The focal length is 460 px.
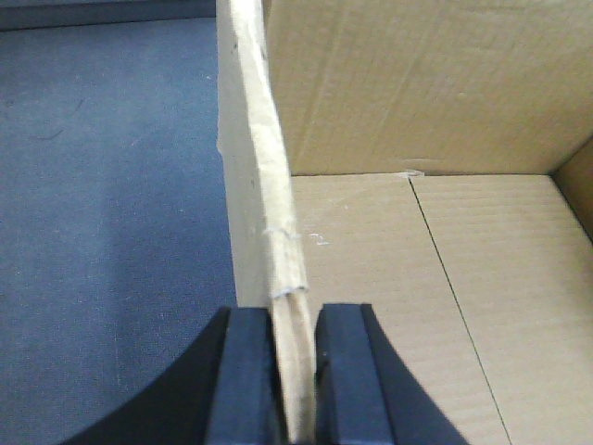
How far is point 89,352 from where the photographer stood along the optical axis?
0.48 meters

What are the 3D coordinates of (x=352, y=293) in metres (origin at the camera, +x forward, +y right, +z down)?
(0.310, 0.046, 0.062)

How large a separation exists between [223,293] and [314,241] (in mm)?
207

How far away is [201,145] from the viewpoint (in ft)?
2.31

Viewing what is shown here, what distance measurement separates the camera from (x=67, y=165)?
655 mm

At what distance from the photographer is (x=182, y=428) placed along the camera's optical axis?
0.07m

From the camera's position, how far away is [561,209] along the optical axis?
38.5 centimetres

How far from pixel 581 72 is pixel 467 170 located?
107 mm

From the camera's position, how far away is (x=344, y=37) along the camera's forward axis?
0.825 feet

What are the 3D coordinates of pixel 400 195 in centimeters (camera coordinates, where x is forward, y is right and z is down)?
(36.5, 9.2, -0.6)

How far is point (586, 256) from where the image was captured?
1.193 feet

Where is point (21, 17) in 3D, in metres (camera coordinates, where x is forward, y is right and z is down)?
(0.835, -0.478, -0.336)

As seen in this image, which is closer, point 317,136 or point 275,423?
point 275,423

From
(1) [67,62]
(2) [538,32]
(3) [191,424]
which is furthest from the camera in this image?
(1) [67,62]

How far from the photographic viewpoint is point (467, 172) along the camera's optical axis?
15.27 inches

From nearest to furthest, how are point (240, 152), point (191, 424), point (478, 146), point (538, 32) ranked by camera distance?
point (191, 424), point (240, 152), point (538, 32), point (478, 146)

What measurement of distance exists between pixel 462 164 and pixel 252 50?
0.976 feet

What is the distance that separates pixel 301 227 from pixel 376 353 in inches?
9.77

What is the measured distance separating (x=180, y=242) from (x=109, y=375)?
0.575 ft

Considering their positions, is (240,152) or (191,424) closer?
(191,424)

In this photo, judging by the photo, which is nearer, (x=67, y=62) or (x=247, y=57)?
(x=247, y=57)

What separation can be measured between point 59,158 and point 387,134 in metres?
0.52

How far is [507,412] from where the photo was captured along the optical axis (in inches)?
11.23
